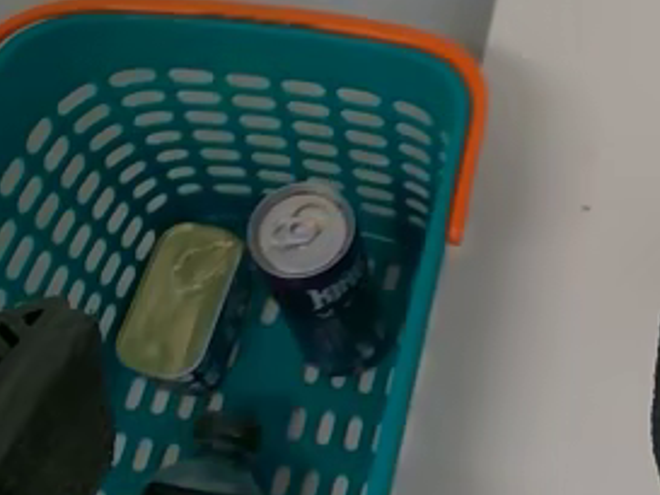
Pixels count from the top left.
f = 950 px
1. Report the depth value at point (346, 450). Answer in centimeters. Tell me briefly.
59.0 cm from the camera.
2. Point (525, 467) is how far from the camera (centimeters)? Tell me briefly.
That's 42.9 cm.
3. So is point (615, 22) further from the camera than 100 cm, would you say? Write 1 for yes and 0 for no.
0
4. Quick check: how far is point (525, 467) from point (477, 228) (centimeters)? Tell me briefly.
I'd say 12.7 cm.
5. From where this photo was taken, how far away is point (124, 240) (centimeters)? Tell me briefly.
Depth: 63.1 cm.
